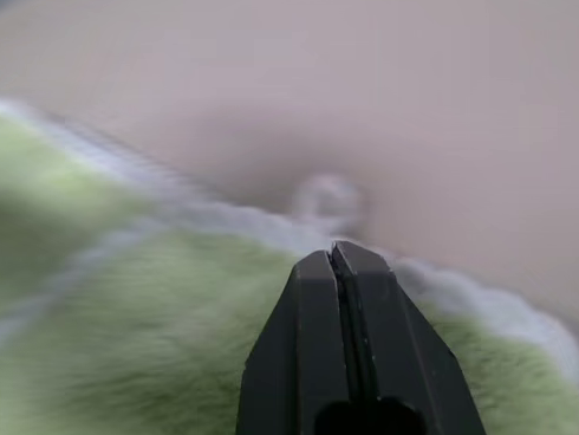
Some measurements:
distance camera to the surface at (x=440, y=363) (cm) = 6.4
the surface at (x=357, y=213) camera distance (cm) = 12.6
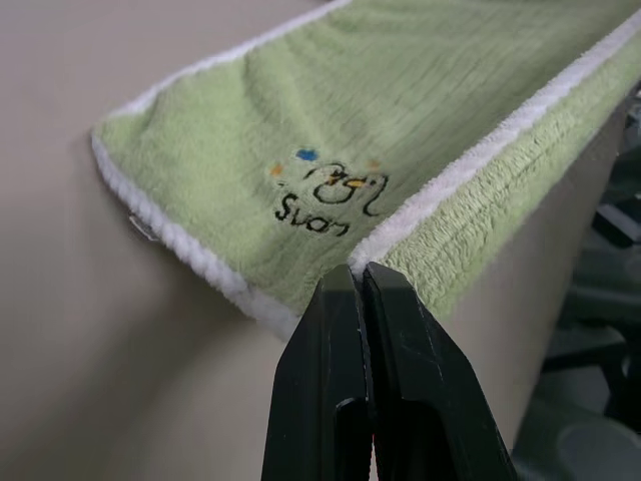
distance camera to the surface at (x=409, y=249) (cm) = 10.1
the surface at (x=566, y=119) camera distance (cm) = 13.0
